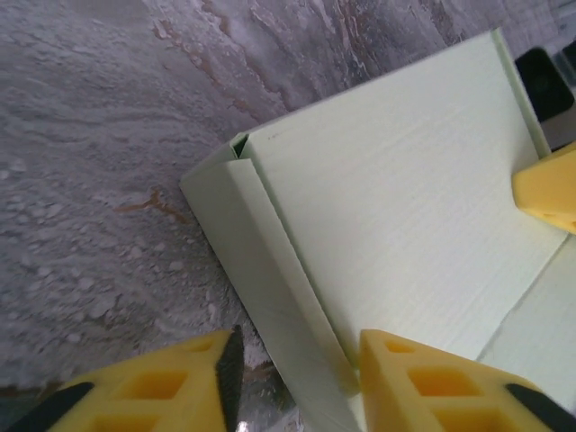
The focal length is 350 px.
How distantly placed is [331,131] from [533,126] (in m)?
0.124

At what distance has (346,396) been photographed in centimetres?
9.3

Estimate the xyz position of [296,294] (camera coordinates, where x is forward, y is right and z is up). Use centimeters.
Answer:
(8.8, 0.1, -2.0)

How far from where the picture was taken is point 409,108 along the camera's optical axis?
11.9 centimetres

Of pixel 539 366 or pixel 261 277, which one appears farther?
pixel 539 366

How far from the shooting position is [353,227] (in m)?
0.099

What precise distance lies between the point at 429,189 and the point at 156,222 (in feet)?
0.293

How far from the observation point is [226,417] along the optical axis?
0.253 feet

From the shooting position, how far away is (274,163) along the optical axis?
0.286 ft

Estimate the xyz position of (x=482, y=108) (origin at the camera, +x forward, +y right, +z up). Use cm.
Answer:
(14.6, 7.9, 4.5)

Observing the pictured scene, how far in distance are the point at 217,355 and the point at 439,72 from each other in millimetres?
123

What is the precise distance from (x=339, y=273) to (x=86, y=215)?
68 millimetres

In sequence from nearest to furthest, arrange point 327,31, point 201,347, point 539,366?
1. point 201,347
2. point 539,366
3. point 327,31

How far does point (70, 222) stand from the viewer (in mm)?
89

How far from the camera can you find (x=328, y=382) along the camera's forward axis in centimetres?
9.8

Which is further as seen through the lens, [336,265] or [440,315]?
[440,315]

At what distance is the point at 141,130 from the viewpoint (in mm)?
103

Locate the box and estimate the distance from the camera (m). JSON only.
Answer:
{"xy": [405, 207], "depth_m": 0.112}
